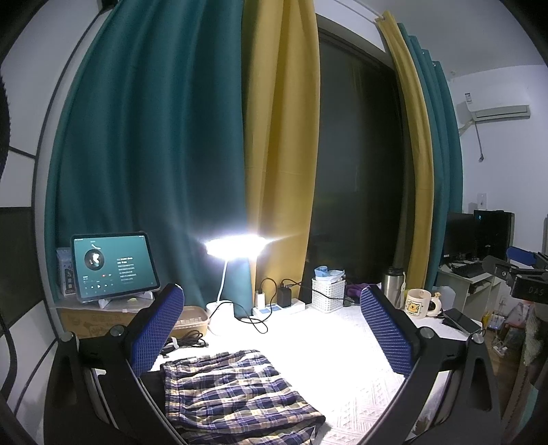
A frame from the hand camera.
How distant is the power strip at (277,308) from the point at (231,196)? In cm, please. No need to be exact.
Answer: 43 centimetres
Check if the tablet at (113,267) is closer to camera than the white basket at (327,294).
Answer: yes
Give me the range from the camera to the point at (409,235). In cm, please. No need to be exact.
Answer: 89 centimetres
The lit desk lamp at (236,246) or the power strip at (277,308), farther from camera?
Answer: the power strip
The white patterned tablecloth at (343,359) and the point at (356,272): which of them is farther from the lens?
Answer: the point at (356,272)
